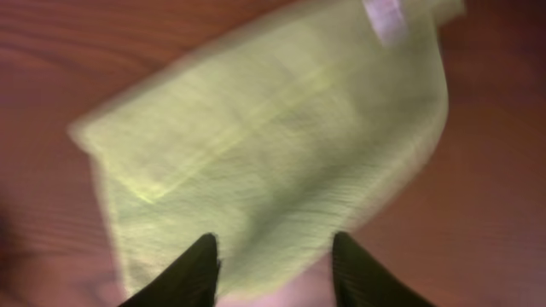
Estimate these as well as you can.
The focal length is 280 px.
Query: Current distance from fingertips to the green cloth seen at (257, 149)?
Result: Around 0.152 m to the green cloth seen at (257, 149).
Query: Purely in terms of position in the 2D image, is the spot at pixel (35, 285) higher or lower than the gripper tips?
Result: The spot at pixel (35, 285) is lower in the 2D image.
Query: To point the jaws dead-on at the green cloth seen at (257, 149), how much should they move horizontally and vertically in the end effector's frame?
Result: The alignment correction needed for the green cloth seen at (257, 149) in the gripper frame is 0.012 m to the left and 0.027 m down.
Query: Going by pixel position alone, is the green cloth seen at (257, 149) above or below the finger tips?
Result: In the photo, the green cloth seen at (257, 149) is above the finger tips.
